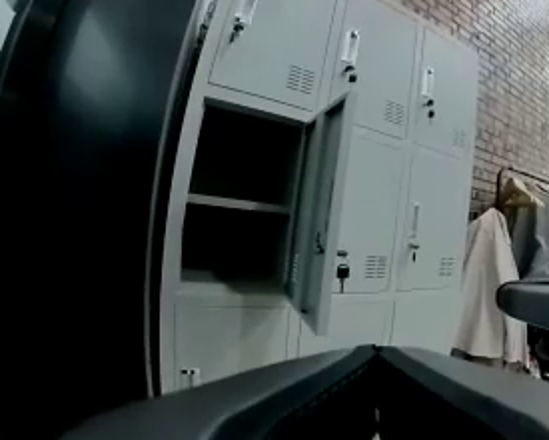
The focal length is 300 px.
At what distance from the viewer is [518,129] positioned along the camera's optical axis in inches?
59.42

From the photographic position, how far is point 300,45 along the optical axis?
696mm

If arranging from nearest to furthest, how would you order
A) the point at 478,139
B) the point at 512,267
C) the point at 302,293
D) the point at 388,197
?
1. the point at 302,293
2. the point at 388,197
3. the point at 512,267
4. the point at 478,139

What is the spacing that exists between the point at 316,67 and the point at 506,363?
55.15 inches

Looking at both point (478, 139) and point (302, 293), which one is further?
point (478, 139)

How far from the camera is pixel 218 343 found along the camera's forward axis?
2.290ft

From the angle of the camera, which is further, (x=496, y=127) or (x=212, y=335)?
(x=496, y=127)

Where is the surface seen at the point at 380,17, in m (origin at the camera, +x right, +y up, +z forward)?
(0.274, 0.606, 0.745)

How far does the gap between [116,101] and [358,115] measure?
0.558 m

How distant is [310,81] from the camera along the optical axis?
2.334 ft

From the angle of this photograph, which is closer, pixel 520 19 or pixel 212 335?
pixel 212 335

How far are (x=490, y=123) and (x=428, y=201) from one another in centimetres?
113.5

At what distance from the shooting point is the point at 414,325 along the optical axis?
0.842m

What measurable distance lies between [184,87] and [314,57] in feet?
1.052

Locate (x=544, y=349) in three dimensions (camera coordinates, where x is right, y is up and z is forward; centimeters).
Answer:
(20.9, -11.3, 17.0)

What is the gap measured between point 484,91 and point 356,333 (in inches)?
63.70

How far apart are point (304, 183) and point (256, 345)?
0.400m

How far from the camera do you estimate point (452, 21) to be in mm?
1320

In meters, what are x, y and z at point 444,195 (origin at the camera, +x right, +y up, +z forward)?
(0.529, 0.078, 0.845)

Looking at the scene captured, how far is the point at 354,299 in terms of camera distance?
780 millimetres

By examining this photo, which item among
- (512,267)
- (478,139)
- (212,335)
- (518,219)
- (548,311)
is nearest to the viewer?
(548,311)

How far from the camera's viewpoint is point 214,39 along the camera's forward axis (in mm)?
646

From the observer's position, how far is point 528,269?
1131 mm
